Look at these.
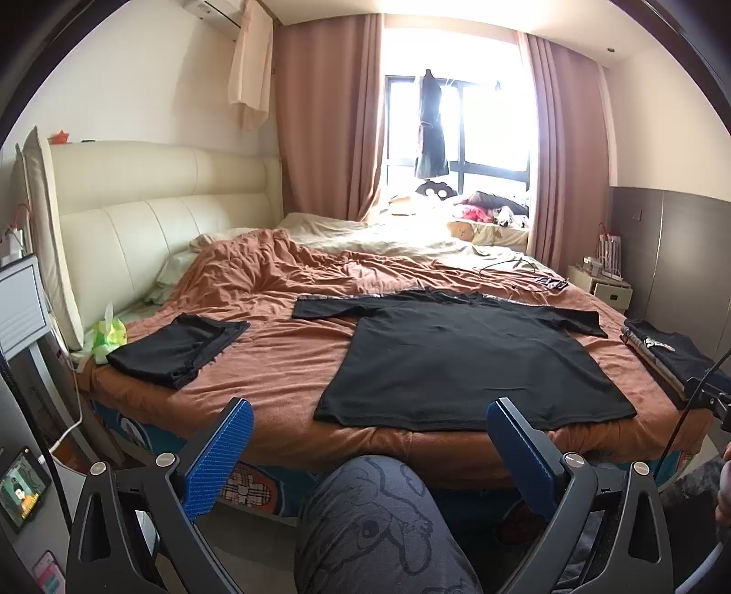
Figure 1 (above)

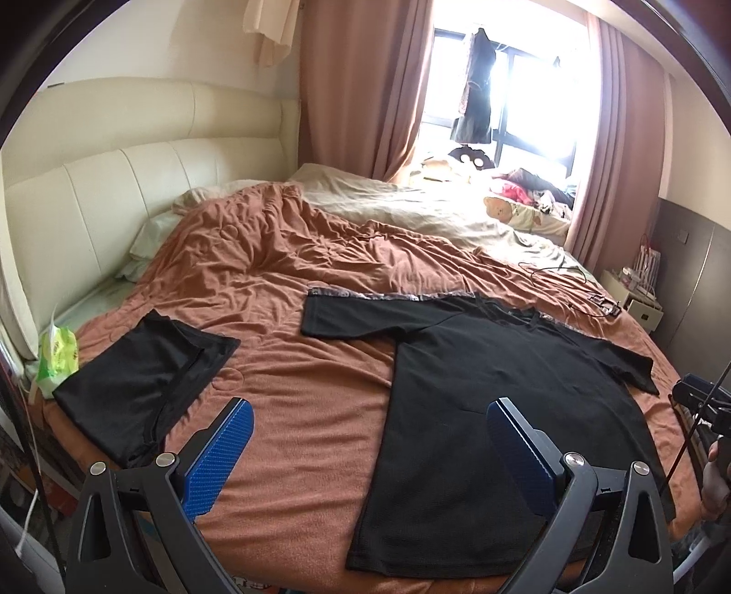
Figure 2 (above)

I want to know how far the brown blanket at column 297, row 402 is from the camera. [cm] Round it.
Depth: 37 centimeters.
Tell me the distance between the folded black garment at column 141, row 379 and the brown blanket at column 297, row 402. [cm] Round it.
Around 26 centimeters, point to point.
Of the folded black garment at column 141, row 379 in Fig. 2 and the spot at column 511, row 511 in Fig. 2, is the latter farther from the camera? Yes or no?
no
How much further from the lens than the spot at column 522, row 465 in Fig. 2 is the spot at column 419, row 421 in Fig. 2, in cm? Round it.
29 centimeters more distance.
